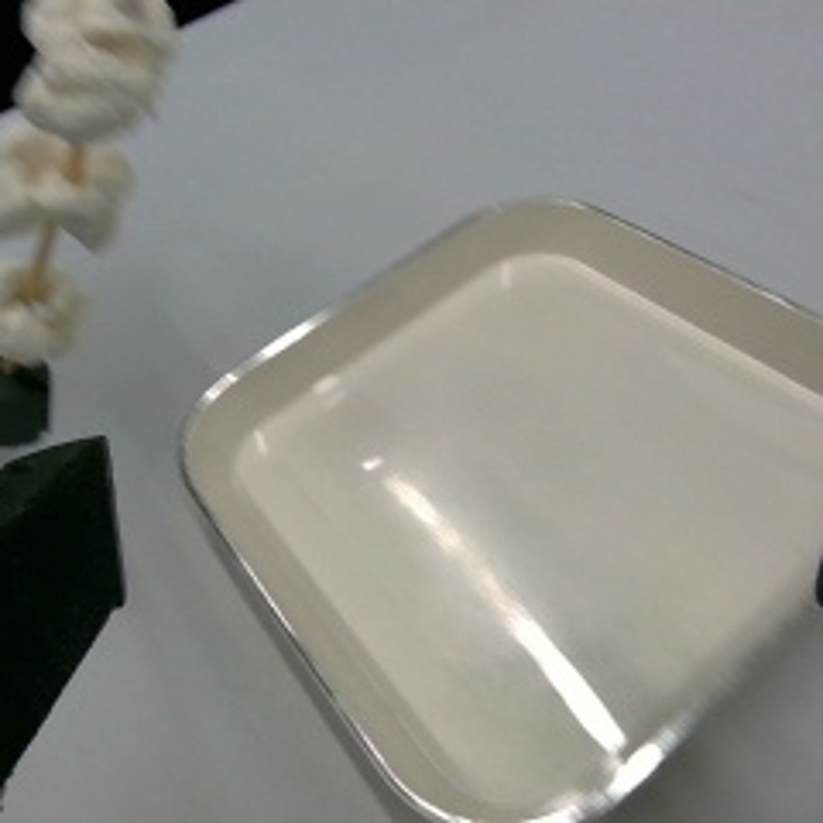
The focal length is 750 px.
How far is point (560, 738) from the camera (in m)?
0.151
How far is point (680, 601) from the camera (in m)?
0.165
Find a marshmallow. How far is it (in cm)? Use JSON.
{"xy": [29, 310], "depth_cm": 15.7}
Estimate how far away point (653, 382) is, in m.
0.207
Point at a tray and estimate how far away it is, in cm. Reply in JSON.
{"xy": [509, 468], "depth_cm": 19.9}
